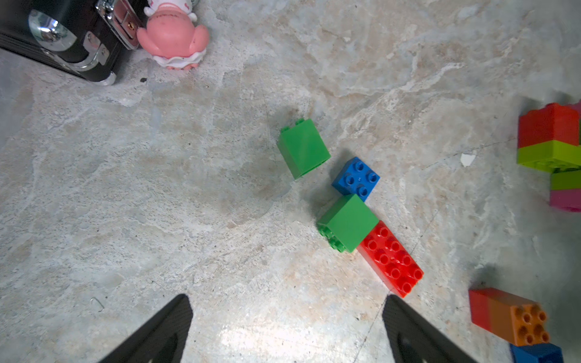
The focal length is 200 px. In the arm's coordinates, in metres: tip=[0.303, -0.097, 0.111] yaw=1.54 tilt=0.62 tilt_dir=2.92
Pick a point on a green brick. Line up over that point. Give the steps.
Green brick: pixel (346, 224)
Spot straight below the gripper: (273, 256)
Error right in the image ≈ 0.062 m
Error up in the image ≈ 0.028 m
Image right, in the arm's axes = (cos(yaw), sin(yaw)) = (cos(1.54), sin(1.54)) = (0.031, 1.000)
Image up, in the arm's axes = (-sin(yaw), cos(yaw)) = (-1.000, 0.031)
Move = error right × image right + error up × image up = 0.062 × (0.031, 1.000) + 0.028 × (-1.000, 0.031) = (-0.026, 0.063) m
Goal = tip + move = (0.303, -0.097) + (-0.026, 0.063) = (0.277, -0.034) m
Length of the move = √((-0.026)² + 0.063²) = 0.068 m
Lined up already (within 0.02 m)? 0.068 ≥ 0.02, so no
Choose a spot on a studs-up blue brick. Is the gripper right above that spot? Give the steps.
Studs-up blue brick: pixel (356, 180)
Spot straight below the gripper: (273, 256)
Error right in the image ≈ 0.078 m
Error up in the image ≈ 0.066 m
Image right, in the arm's axes = (cos(yaw), sin(yaw)) = (cos(1.54), sin(1.54)) = (0.031, 1.000)
Image up, in the arm's axes = (-sin(yaw), cos(yaw)) = (-1.000, 0.031)
Move = error right × image right + error up × image up = 0.078 × (0.031, 1.000) + 0.066 × (-1.000, 0.031) = (-0.064, 0.080) m
Goal = tip + move = (0.303, -0.097) + (-0.064, 0.080) = (0.239, -0.017) m
Length of the move = √((-0.064)² + 0.080²) = 0.102 m
Lined up (within 0.02 m)? 0.102 ≥ 0.02, so no
